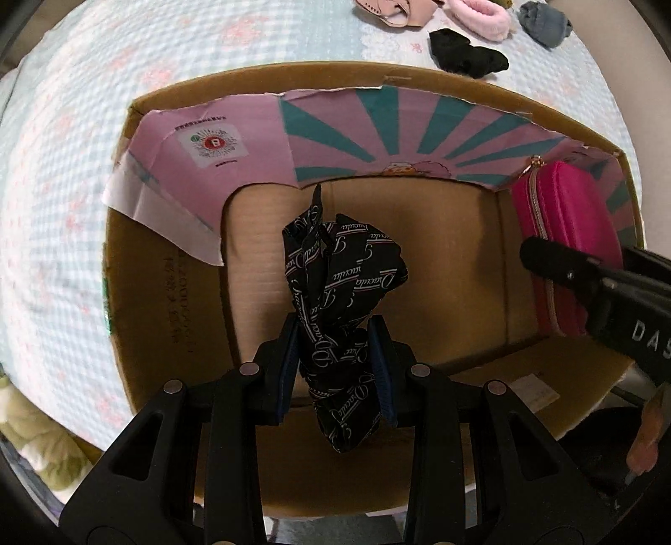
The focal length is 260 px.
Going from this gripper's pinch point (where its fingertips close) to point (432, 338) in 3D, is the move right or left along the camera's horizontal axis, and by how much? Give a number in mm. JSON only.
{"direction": "right", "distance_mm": 68}

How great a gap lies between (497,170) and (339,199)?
10.9 centimetres

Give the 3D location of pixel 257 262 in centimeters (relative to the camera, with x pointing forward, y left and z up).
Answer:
(15.8, 4.8, -0.1)

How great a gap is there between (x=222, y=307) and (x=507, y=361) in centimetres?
22.0

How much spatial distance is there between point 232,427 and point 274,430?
97mm

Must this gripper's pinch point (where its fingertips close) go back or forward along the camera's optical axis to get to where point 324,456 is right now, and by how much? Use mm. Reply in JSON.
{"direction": "back", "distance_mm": 25}

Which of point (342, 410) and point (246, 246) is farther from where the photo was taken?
point (246, 246)

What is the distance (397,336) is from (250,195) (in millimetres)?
136

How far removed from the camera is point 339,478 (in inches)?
3.49

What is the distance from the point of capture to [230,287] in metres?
0.156

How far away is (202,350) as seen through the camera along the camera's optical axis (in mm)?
129

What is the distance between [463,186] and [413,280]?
8.0 centimetres

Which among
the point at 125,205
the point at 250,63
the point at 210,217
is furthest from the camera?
the point at 250,63

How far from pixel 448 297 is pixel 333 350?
10.0cm

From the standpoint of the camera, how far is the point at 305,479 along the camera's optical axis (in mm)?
89

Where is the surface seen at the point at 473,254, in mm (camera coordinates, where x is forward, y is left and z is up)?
(167, -101, 5)

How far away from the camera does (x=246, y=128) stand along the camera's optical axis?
0.101 meters

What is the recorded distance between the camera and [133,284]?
0.289 ft

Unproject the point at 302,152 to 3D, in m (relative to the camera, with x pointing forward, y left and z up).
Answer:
(0.126, 0.016, 0.057)

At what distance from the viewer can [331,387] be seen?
10.5cm

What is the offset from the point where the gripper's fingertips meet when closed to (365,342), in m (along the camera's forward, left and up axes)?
(-0.018, -0.015, -0.002)

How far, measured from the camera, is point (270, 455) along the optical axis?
106 mm

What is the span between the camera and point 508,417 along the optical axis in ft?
0.173

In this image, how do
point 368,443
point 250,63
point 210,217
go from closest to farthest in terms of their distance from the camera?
point 368,443 < point 210,217 < point 250,63

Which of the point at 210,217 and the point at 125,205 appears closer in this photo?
the point at 125,205

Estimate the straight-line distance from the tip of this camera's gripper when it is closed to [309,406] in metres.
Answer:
0.071

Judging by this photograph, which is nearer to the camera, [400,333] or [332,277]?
[332,277]
